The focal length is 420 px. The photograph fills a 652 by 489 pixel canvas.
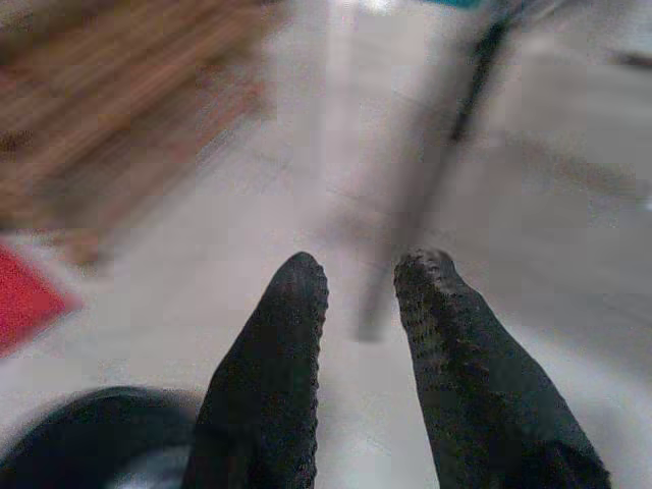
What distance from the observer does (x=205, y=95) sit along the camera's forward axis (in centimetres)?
94.3

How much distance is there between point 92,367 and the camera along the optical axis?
25.77 inches

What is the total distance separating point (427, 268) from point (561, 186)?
3.093 ft

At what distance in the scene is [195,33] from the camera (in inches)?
30.56

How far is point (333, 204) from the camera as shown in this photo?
84.6 centimetres

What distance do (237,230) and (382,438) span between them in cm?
45.1

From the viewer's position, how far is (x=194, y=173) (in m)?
0.872

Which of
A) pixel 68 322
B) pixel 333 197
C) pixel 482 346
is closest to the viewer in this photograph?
pixel 482 346

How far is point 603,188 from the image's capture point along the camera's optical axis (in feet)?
2.926

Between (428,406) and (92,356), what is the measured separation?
73.1 cm

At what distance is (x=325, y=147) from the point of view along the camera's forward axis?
918 mm

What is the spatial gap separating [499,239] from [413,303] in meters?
0.806

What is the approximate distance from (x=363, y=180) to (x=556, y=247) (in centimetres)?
41.2

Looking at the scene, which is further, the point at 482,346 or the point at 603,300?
the point at 603,300

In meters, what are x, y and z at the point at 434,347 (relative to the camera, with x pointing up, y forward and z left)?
(-0.018, 0.073, -0.018)

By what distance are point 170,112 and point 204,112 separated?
72 mm

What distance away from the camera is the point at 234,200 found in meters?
0.842

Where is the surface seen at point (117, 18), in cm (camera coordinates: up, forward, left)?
(41.9, 76.8, 39.4)

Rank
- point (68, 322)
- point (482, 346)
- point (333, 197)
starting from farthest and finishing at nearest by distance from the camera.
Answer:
1. point (333, 197)
2. point (68, 322)
3. point (482, 346)

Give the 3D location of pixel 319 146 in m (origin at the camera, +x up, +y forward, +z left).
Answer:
(0.216, 0.919, 0.022)

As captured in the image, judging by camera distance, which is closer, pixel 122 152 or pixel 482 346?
pixel 482 346

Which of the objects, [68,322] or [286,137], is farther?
[286,137]

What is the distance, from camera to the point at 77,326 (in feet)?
2.285
